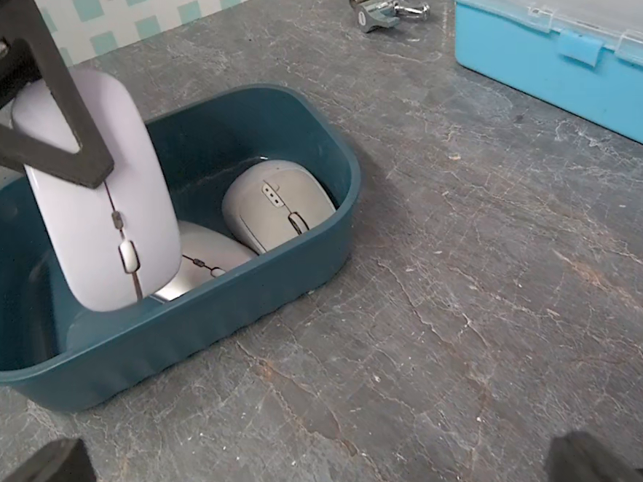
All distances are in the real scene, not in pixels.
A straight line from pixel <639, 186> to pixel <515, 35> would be 5.8 inches long.
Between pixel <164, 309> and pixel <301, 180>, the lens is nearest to pixel <164, 309>.
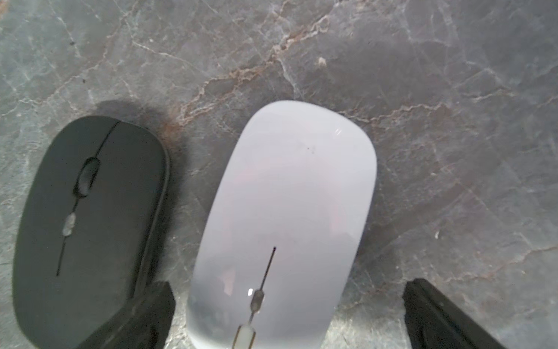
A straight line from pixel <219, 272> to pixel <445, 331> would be 3.0 inches long.
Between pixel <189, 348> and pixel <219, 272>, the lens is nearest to pixel <219, 272>.
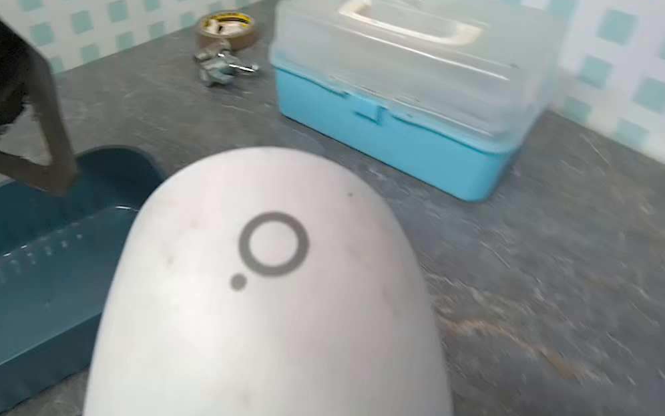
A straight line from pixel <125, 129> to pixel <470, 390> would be 17.1 inches long.
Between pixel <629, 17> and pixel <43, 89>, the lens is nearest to pixel <43, 89>.
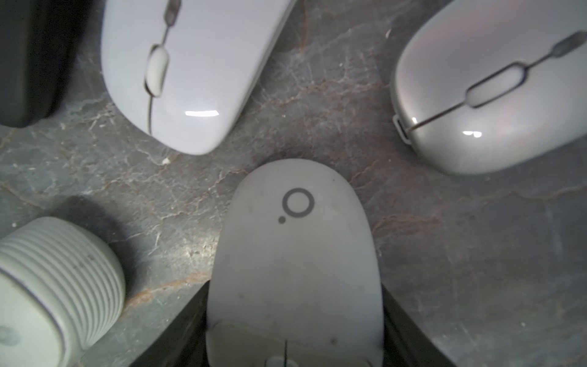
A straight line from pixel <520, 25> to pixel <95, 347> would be 9.2 inches long.
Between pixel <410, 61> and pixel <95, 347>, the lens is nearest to pixel <410, 61>.
